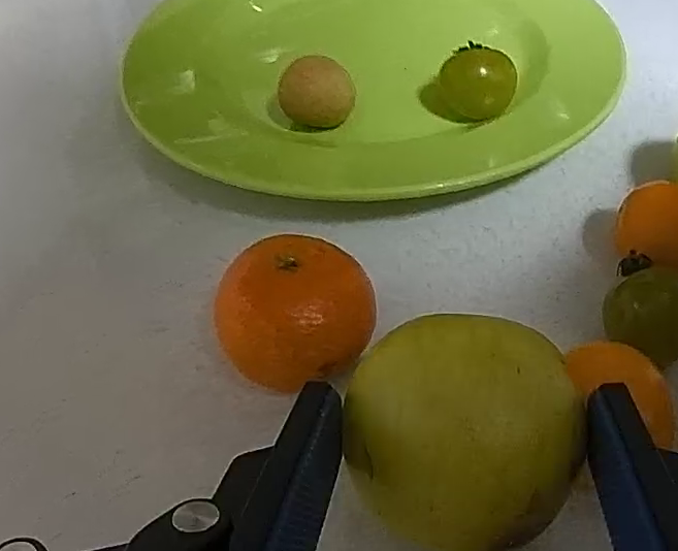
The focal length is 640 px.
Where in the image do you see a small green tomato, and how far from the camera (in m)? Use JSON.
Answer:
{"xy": [476, 85], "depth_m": 0.221}

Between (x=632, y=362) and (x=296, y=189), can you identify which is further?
(x=296, y=189)

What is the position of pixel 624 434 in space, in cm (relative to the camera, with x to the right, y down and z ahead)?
(4.6, 2.7, 9.5)

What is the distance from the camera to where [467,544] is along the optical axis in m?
0.106

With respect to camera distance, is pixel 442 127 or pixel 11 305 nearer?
pixel 11 305

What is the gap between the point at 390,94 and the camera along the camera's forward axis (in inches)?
9.89

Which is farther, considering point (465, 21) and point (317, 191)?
point (465, 21)

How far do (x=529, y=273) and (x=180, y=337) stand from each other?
11.0 centimetres

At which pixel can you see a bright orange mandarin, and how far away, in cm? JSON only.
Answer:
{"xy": [294, 312], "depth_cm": 15.2}

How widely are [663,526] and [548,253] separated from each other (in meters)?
0.136

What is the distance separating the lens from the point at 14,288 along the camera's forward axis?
20.6cm

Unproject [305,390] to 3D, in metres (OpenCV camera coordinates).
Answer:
(-0.006, 0.021, 0.117)

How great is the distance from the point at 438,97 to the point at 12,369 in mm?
189

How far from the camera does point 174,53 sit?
0.268 metres

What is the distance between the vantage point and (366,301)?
16.3 centimetres

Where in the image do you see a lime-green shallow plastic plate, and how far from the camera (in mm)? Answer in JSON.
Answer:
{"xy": [563, 124], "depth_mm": 212}

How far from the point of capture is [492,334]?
0.115m

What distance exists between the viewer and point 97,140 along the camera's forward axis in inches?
10.06

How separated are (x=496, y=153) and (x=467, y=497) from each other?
0.133 meters

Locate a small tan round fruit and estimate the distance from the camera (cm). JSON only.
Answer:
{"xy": [315, 93], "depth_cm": 22.4}

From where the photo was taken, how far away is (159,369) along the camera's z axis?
7.15 inches

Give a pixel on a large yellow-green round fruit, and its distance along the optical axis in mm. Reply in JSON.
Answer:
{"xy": [464, 430], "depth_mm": 104}
